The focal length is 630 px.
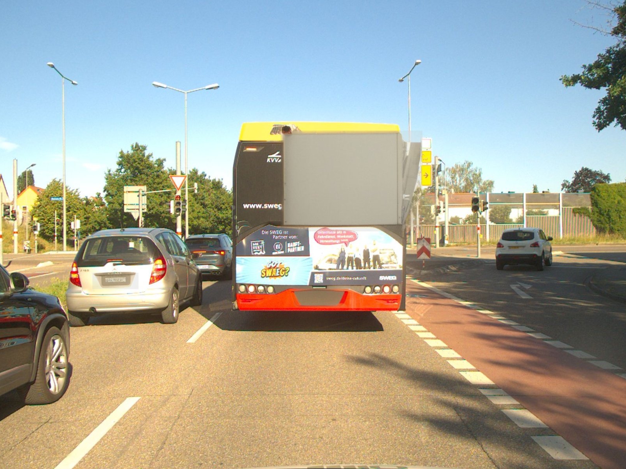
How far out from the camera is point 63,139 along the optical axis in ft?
146

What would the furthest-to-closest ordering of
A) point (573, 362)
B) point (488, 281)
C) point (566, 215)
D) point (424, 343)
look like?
point (566, 215), point (488, 281), point (424, 343), point (573, 362)

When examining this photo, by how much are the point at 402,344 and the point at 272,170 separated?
2.96 metres

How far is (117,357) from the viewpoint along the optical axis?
7.90m

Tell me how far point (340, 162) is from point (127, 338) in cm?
395

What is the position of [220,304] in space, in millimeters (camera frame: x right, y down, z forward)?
(-1937, 1406, 13353)

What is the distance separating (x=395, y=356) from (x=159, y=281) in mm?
4435

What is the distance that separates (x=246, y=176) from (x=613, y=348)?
5.52 metres

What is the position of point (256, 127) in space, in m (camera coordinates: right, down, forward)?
(-0.82, -1.47, 9.12)

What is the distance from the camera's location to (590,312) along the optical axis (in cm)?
1218

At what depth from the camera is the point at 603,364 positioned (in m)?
7.48

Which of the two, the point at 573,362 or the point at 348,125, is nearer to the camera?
the point at 573,362

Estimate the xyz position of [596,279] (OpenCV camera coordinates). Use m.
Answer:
(8.45, 1.28, 18.70)

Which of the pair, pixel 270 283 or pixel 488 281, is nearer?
pixel 270 283

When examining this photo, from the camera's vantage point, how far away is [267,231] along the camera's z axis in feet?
29.7

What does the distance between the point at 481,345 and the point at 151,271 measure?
5.32 m

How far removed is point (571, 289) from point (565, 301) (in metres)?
3.24

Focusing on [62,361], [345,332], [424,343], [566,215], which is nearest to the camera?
[62,361]

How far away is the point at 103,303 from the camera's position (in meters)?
10.2

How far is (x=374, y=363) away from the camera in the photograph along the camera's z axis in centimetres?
739

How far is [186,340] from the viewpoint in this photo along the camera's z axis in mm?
9078

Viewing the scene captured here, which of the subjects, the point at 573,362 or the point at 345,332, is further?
the point at 345,332

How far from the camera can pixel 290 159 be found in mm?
9030
